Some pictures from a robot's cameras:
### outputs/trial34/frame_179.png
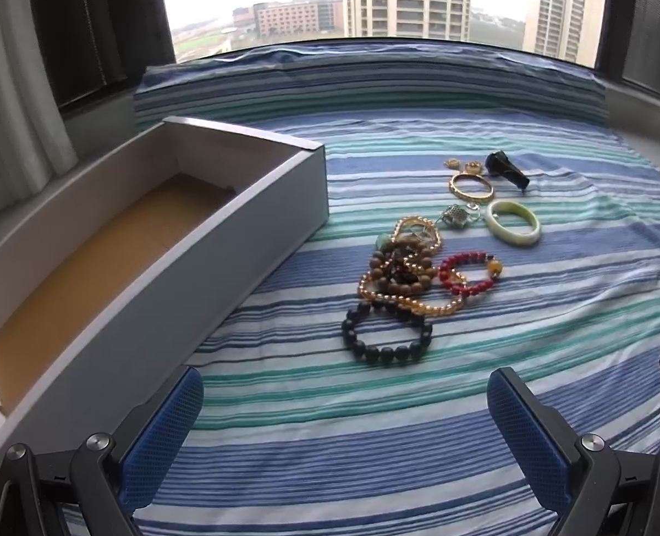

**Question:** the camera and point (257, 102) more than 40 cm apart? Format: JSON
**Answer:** {"estimate": true}

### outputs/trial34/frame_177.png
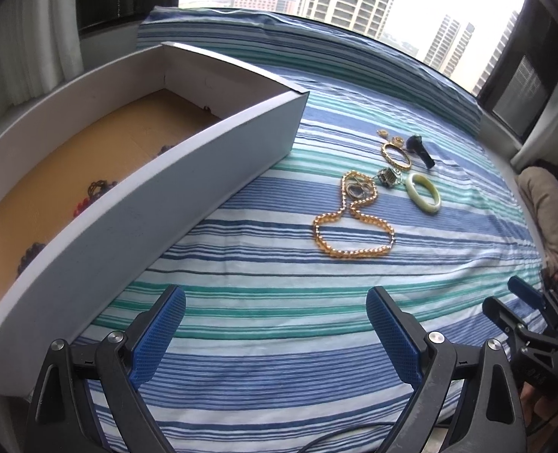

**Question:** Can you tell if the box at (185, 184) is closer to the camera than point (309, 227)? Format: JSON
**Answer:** {"estimate": true}

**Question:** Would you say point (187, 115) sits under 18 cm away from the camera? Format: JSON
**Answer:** {"estimate": false}

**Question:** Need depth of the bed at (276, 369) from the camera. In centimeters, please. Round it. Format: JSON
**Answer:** {"estimate_cm": 18}

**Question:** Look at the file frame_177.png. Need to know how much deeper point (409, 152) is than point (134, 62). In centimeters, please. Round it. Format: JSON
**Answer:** {"estimate_cm": 14}

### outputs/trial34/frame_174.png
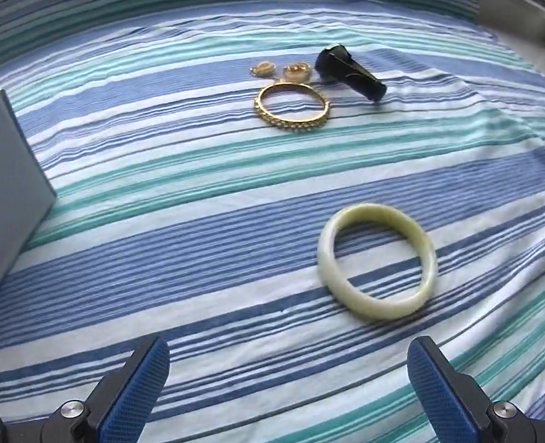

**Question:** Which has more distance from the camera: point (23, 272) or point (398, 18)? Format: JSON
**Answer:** {"estimate": "point (398, 18)"}

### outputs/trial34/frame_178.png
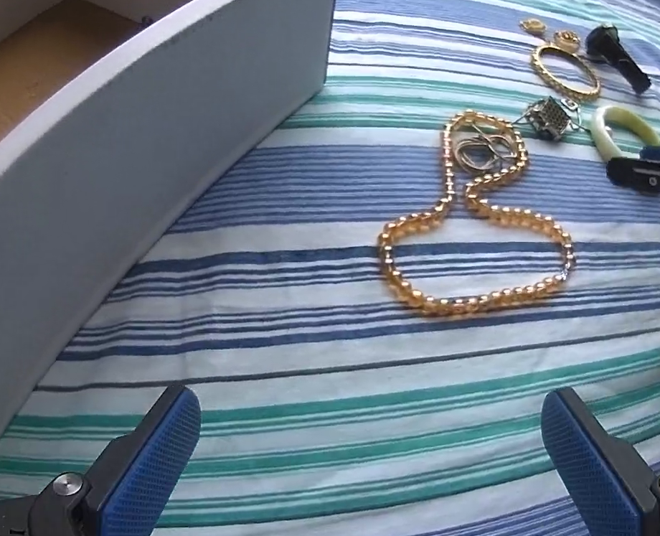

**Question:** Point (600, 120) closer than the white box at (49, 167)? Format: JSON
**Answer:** {"estimate": false}

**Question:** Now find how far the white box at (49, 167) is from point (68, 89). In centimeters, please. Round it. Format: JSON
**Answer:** {"estimate_cm": 3}

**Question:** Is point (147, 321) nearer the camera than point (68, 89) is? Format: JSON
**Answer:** {"estimate": false}

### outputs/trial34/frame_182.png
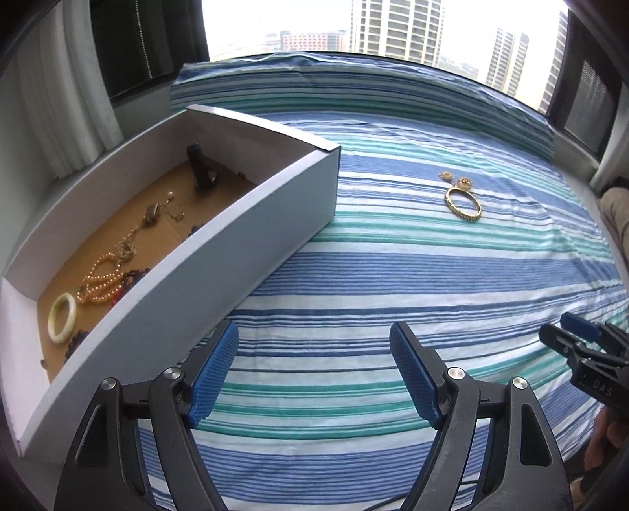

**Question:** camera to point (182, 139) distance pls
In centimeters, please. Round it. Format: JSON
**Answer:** {"estimate_cm": 35}

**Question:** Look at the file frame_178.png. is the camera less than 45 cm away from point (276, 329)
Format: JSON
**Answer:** {"estimate": true}

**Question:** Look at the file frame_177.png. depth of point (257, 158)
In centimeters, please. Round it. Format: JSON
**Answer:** {"estimate_cm": 25}

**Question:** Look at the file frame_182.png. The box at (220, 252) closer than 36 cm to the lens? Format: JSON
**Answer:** {"estimate": true}

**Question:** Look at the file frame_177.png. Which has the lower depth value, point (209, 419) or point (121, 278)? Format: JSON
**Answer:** {"estimate": "point (209, 419)"}

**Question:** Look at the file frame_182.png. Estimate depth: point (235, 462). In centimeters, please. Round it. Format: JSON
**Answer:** {"estimate_cm": 14}

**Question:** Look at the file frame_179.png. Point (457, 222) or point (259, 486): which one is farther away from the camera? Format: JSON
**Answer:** {"estimate": "point (457, 222)"}

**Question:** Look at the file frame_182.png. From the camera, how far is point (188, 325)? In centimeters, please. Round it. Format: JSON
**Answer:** {"estimate_cm": 18}

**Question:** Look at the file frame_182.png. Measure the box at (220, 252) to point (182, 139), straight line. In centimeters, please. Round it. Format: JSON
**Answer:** {"estimate_cm": 32}

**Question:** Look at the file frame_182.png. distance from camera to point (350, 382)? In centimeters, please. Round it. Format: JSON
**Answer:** {"estimate_cm": 19}

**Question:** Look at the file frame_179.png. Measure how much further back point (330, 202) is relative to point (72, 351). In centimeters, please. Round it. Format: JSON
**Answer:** {"estimate_cm": 25}

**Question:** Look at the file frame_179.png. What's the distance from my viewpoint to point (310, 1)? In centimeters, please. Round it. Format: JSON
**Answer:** {"estimate_cm": 64}

